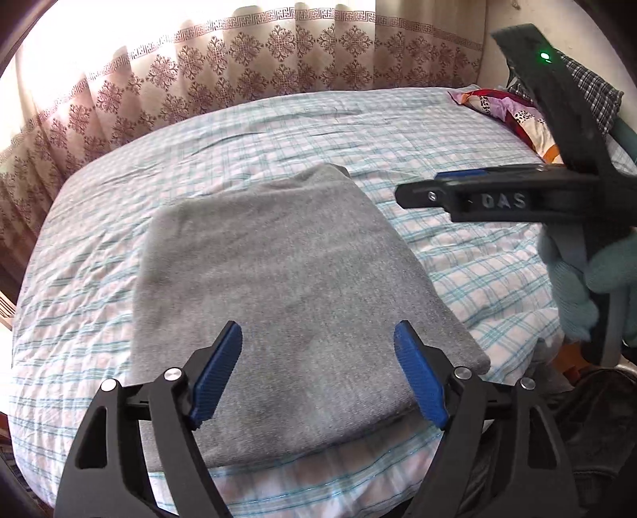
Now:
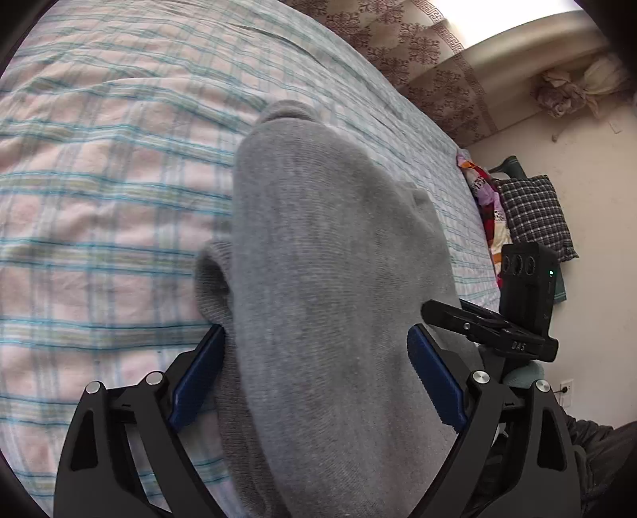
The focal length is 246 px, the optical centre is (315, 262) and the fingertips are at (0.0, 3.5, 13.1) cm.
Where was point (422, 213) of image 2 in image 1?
[307, 185]
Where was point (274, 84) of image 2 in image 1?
[216, 177]
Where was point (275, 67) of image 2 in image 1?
[216, 166]
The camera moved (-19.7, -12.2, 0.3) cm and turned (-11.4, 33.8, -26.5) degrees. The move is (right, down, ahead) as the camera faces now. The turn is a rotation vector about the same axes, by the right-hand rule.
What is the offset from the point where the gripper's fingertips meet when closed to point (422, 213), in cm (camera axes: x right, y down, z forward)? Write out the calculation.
In image 1: (307, 185)
Lens distortion: small
Without the rotation = (307, 185) rotated by (11.4, -33.8, 26.5) degrees = (200, 74)
Shift in x = 200 - 422 = -222 px
Pixels from centre = 200 - 315 = -115 px
Depth = (focal length · move right - pixels from centre · move ahead) / shift = (246 · (-19.7) - (-115) · 0.3) / (-222) = (-4846.2 - (-34.5)) / (-222) = -4811.7 / (-222) = 21.7 cm
Right of the camera ≈ 10.3 cm
Down from the camera ≈ -4.7 cm
From the fingertips = (right, down, depth) - fingertips = (10.3, -4.7, 21.7) - (0.0, 3.5, 13.1) = (10.3, -8.2, 8.6) cm
Between the fingers? no
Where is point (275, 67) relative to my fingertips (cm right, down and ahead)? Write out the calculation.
In image 1: (216, 166)
Lens distortion: significant, but it mostly cancels in the depth
Without the rotation = (216, 166) rotated by (11.4, -33.8, 26.5) degrees = (54, -86)
Shift in x = 54 - 275 = -221 px
Pixels from centre = 54 - 315 = -261 px
Depth = (focal length · move right - pixels from centre · move ahead) / shift = (246 · (-19.7) - (-261) · 0.3) / (-221) = (-4846.2 - (-78.3)) / (-221) = -4767.9 / (-221) = 21.6 cm
Right of the camera ≈ -4.6 cm
Down from the camera ≈ -22.5 cm
From the fingertips = (right, down, depth) - fingertips = (-4.6, -22.5, 21.6) - (0.0, 3.5, 13.1) = (-4.6, -26.0, 8.5) cm
Between the fingers? no
